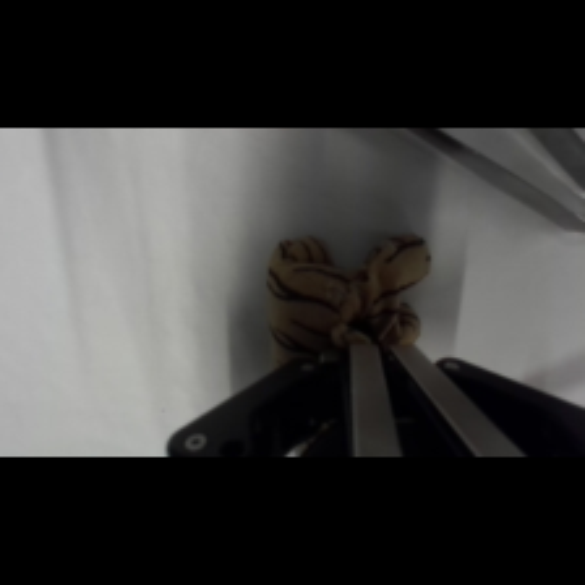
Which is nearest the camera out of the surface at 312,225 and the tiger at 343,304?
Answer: tiger at 343,304
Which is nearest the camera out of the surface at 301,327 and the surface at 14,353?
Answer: surface at 301,327
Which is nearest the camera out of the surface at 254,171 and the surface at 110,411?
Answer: surface at 254,171
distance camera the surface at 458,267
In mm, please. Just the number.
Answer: 182
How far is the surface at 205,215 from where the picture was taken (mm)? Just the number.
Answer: 176
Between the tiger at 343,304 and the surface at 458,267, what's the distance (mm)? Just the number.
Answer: 86
